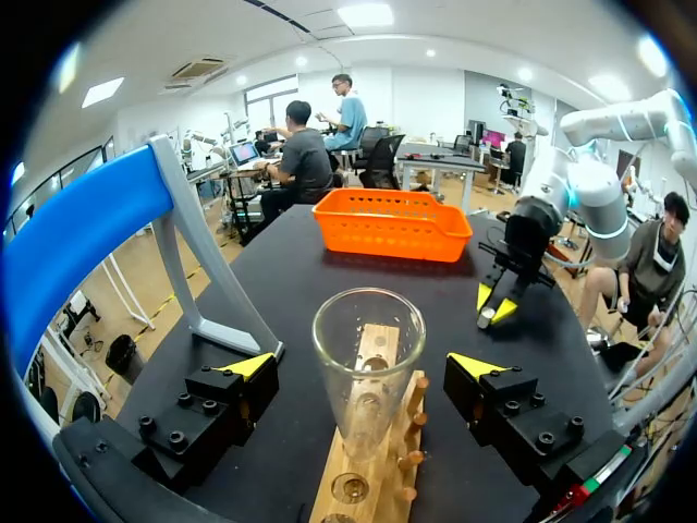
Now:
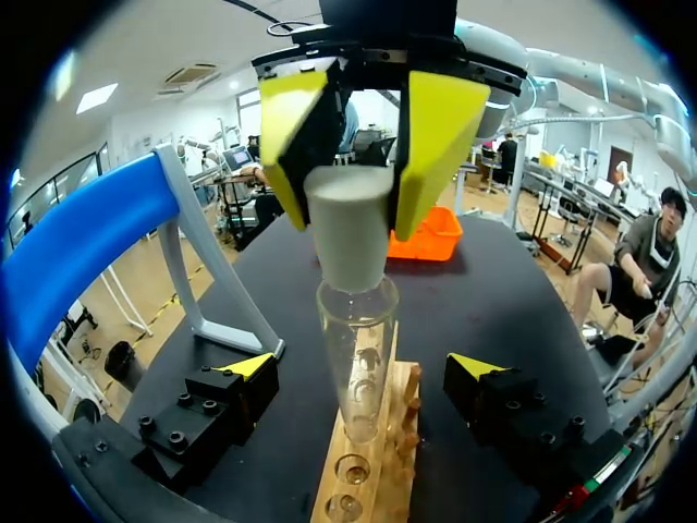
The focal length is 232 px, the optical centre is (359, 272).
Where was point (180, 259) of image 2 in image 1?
[176, 256]
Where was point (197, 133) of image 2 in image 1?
[204, 127]
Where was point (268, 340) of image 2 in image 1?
[266, 342]
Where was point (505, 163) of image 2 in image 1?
[513, 164]
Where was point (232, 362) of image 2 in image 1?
[232, 362]
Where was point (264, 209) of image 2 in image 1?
[269, 205]
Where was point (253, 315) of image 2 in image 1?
[250, 316]
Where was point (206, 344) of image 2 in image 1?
[204, 344]
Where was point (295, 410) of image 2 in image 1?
[293, 417]
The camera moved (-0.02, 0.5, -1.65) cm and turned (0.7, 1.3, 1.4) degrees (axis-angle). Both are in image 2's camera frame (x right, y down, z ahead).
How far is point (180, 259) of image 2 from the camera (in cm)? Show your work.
Same point in image 1: (176, 256)
Lens distortion: too large to triangulate
Depth by eye ≈ 22.1 cm
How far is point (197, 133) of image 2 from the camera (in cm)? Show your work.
Same point in image 1: (204, 127)
Lens distortion: too large to triangulate
Depth by eye ≈ 352.4 cm
